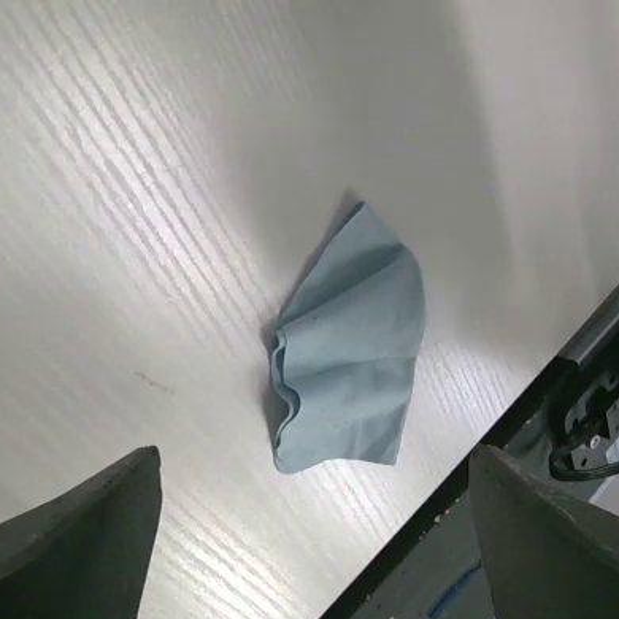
The physical length of the light blue cloth at pixel (x=351, y=324) comes to roughly 4.2in.
